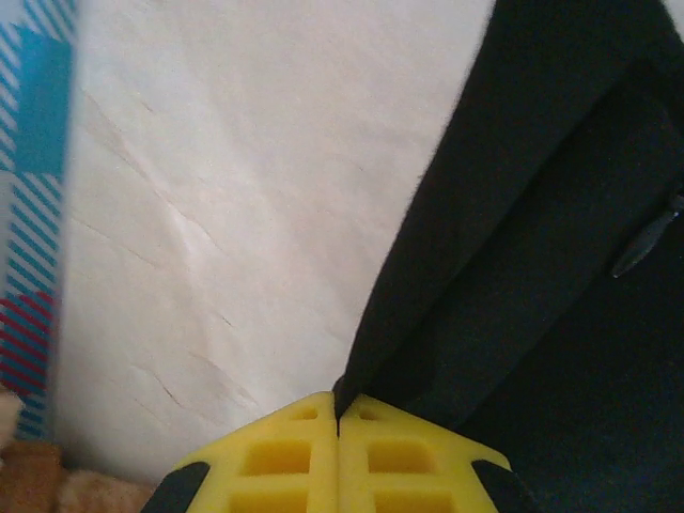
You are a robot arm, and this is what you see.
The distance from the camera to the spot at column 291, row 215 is 17.5 cm.
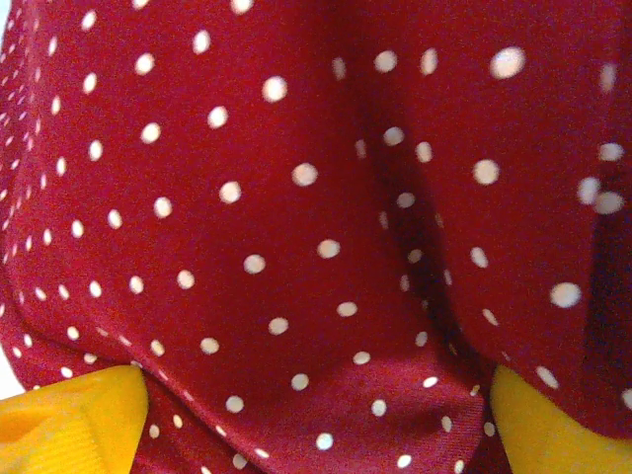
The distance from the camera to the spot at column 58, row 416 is 6.7 cm.
